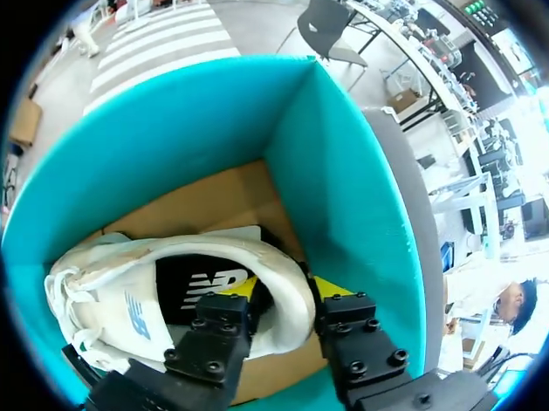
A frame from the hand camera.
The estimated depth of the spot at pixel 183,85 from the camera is 0.063 m.
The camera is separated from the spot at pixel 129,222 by 0.152 m.
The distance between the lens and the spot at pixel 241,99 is 0.091 m.
